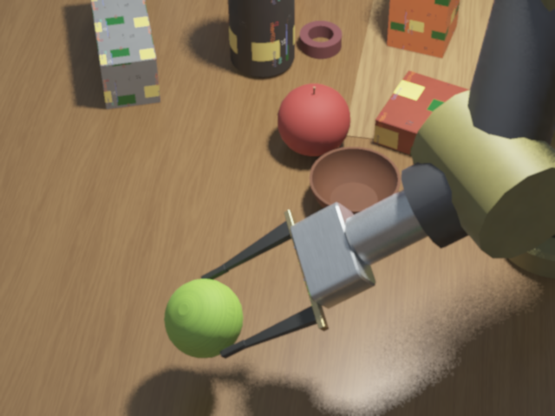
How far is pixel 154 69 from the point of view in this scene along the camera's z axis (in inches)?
58.93

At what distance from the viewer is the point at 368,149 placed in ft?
4.667

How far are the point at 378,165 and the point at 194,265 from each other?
0.237 meters

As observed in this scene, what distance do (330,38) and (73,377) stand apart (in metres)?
0.582

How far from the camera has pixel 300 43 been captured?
5.232ft

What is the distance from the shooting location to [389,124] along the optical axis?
1.449 m

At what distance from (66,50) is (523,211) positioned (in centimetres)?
74.5

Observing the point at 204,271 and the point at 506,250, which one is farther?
the point at 204,271

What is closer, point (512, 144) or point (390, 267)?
point (512, 144)

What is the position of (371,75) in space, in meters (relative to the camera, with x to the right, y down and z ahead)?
(0.115, -0.161, 1.563)

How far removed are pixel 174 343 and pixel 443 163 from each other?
1.001 ft

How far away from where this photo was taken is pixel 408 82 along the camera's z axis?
1.497m

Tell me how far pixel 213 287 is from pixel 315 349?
152mm

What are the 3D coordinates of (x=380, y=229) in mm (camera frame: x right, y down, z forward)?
(89, 18, 1116)

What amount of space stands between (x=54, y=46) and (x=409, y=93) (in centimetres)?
45.7

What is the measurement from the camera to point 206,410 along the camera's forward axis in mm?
1229

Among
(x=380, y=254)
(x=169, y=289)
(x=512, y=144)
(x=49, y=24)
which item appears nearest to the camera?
(x=512, y=144)

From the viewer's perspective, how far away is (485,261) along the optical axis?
135.7 centimetres

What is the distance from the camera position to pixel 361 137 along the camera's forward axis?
148.9cm

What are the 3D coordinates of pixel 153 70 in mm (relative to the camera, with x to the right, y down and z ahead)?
(-144, -161, 1498)

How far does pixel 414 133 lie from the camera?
1.440m

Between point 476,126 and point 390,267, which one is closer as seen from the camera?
point 476,126

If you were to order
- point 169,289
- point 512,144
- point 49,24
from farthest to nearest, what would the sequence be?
point 49,24, point 169,289, point 512,144
